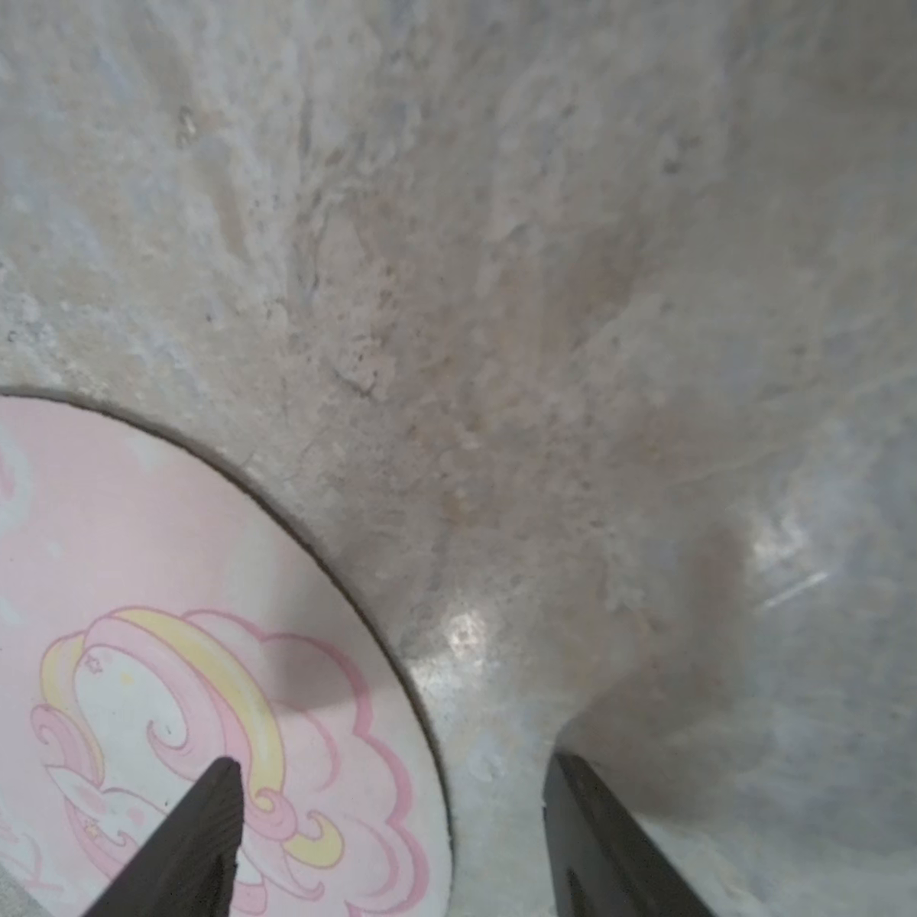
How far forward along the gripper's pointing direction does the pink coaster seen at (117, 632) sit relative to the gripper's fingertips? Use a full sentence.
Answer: Ignoring sideways offset, the pink coaster seen at (117, 632) is ahead of the fingertips along the tool axis by 2.7cm.
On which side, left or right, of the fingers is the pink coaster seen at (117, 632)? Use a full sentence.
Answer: Compared with the jaws, the pink coaster seen at (117, 632) is off to the left.
